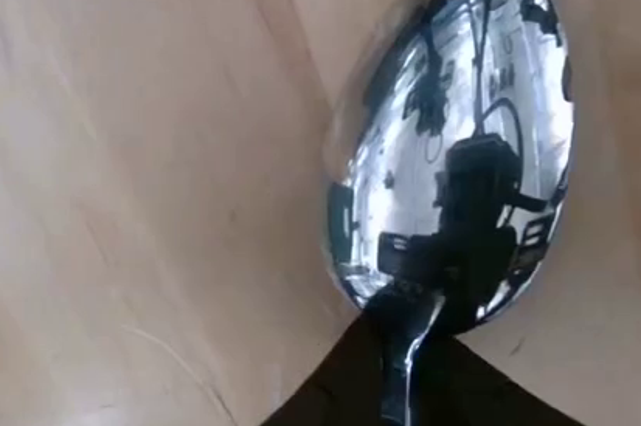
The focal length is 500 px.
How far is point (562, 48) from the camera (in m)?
0.079
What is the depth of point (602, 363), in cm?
10.6
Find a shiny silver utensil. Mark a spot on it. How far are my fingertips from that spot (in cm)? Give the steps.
Where the fingertips would meet: at (395, 345), depth ≈ 11.0 cm
Shiny silver utensil: at (449, 141), depth ≈ 8.3 cm
Forward = object depth - fingertip depth = 8.3 - 11.0 = -2.7 cm
Right of the fingertips ≈ 0.6 cm
Down from the fingertips ≈ -3.8 cm
Straight-line distance = √(forward² + right² + down²) = √((-2.7)² + 0.6² + (-3.8)²) = 4.7 cm
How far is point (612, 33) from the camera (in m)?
0.082
